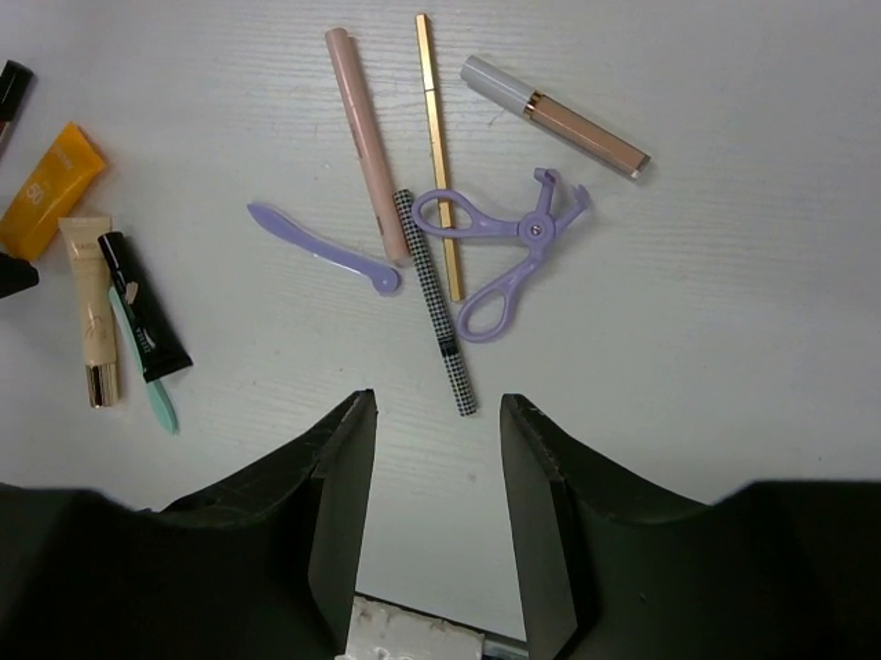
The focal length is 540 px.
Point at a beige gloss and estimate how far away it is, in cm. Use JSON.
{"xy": [554, 116], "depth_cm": 26.6}
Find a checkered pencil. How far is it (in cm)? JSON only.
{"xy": [437, 304], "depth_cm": 29.6}
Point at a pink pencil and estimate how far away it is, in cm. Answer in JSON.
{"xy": [361, 145], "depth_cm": 29.4}
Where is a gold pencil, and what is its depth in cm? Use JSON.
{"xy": [438, 153], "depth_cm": 28.8}
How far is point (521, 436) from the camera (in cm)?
11.3
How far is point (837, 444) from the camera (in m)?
0.259
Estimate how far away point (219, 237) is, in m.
0.335
